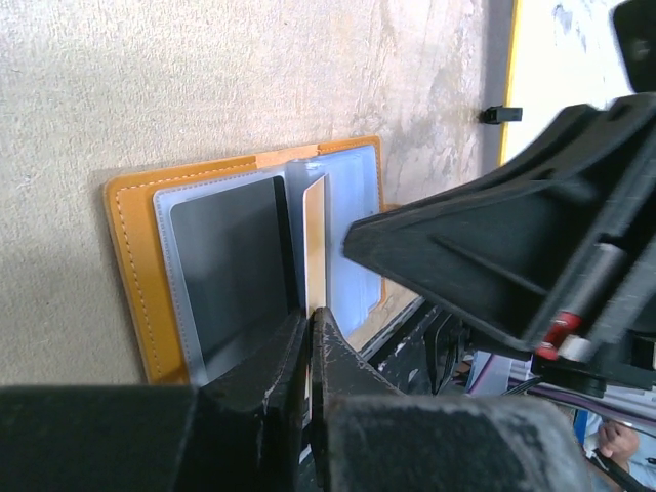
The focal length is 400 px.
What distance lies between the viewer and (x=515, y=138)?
0.397 m

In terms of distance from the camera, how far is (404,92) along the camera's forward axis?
25.8 cm

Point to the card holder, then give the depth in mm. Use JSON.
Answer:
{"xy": [131, 292], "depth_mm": 115}

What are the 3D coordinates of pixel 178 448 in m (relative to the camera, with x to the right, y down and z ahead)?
(-0.013, 0.017, 0.034)

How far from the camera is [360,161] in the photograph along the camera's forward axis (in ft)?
0.654

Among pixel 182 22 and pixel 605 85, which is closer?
pixel 182 22

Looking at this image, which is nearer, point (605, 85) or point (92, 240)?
point (92, 240)

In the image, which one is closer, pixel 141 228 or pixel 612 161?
pixel 141 228

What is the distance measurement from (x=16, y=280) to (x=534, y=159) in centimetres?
18.5

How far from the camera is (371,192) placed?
213mm

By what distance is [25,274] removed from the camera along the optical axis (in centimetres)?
9.9

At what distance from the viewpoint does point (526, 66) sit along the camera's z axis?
377 mm

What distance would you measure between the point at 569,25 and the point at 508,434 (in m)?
0.473

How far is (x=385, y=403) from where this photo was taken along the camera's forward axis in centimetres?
3.2

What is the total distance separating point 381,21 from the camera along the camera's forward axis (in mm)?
224

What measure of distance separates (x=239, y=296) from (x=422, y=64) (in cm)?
21.6

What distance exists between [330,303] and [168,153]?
0.302 feet

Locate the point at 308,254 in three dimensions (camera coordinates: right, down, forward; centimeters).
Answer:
(-0.9, 0.2, 14.6)
